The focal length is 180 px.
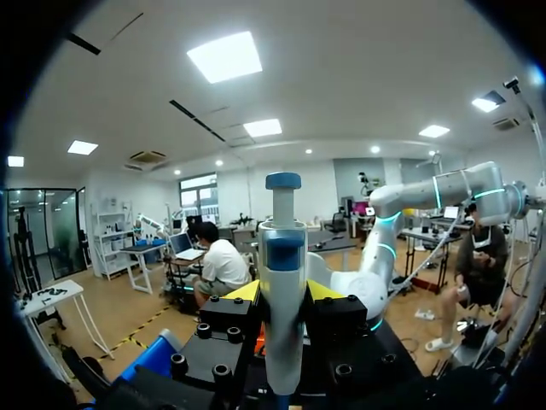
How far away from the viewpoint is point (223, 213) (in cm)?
544.6

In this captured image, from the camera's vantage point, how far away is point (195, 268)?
8.769ft

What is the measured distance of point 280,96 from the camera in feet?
6.597

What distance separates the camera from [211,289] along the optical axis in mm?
1609

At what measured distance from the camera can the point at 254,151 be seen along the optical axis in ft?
13.229

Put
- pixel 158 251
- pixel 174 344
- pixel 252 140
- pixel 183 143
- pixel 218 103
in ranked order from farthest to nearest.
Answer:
1. pixel 158 251
2. pixel 252 140
3. pixel 183 143
4. pixel 218 103
5. pixel 174 344

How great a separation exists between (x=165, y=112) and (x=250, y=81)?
121.2cm

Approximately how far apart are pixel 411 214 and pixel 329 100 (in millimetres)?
3289

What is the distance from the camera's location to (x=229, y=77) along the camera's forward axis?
141.1 cm

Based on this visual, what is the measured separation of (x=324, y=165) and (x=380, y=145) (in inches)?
73.12

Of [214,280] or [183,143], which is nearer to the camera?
[214,280]

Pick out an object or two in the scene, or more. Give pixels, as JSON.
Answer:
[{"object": "pipette", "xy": [283, 257]}]

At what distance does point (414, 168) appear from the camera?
4.880 metres

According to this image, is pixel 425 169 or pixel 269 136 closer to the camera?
pixel 269 136

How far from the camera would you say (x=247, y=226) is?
14.177 ft

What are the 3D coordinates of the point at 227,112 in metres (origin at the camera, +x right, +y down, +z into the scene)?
(-0.787, -1.460, 2.237)

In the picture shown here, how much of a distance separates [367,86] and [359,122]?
3.928 feet

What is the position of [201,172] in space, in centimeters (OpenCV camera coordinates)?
(-250.0, -129.5, 516.6)
